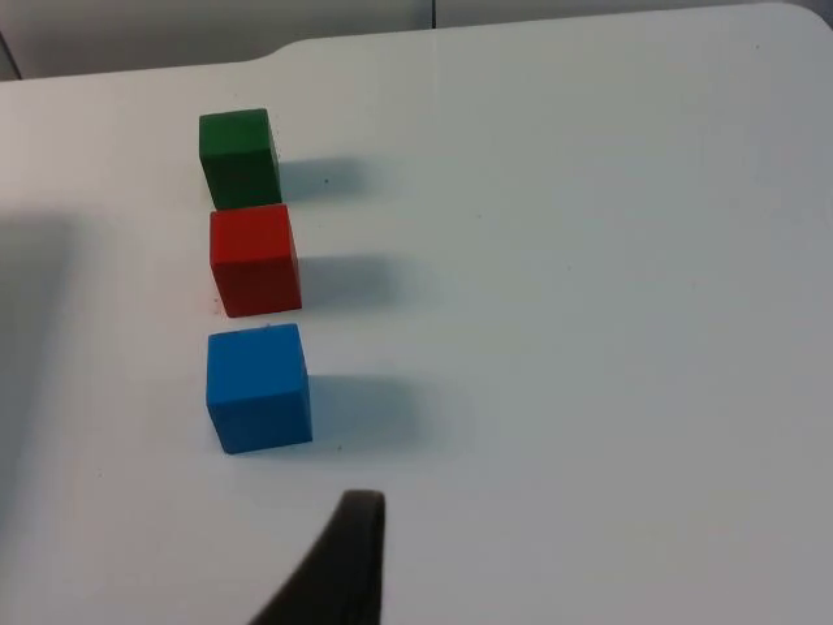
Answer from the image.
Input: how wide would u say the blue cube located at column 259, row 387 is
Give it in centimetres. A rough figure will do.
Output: My estimate is 5 centimetres.
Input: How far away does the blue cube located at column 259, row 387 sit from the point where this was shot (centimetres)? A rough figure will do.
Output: I'd say 41 centimetres.
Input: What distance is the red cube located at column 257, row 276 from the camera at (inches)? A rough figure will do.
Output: It's 19 inches away.
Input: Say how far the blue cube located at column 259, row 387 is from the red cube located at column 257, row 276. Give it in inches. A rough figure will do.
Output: Somewhere around 4 inches.
